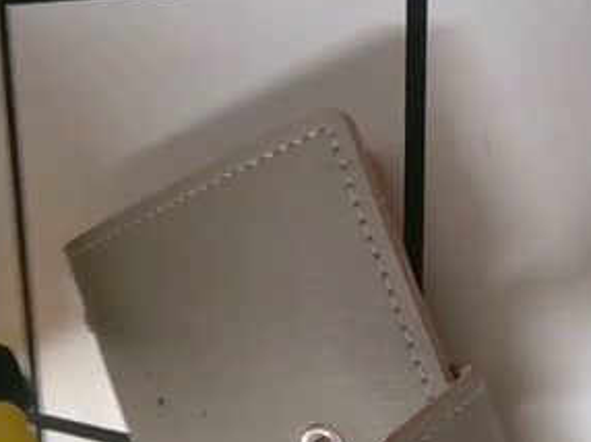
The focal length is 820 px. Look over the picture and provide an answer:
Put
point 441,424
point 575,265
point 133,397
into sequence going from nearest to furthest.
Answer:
point 441,424 < point 575,265 < point 133,397

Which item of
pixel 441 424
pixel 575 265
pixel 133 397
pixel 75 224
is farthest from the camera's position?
pixel 75 224

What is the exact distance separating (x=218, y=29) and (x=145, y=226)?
41 mm

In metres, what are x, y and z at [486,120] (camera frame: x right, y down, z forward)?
(0.032, -0.017, 0.136)

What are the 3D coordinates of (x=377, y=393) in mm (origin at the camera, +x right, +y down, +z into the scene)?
(13, 28, 129)

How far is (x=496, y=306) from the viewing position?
0.458ft

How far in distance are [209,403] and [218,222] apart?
0.035 m

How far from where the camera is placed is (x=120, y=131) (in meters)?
0.177

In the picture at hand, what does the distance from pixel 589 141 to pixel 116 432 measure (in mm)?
125

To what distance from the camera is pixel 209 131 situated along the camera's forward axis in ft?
0.543

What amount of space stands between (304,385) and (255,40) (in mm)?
66

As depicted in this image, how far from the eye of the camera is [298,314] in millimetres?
136

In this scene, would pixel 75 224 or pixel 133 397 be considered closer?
pixel 133 397

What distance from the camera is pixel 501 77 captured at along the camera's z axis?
0.134 meters

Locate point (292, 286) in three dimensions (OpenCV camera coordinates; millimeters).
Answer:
(0, 11, 136)

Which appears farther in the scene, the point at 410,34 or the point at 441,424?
the point at 410,34

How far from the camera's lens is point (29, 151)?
0.192 metres

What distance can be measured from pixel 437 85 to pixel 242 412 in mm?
67

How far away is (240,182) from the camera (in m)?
0.140

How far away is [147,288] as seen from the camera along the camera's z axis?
0.512ft

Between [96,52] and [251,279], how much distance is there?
0.068 m

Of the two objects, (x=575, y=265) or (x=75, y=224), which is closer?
(x=575, y=265)

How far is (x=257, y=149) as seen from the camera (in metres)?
0.136
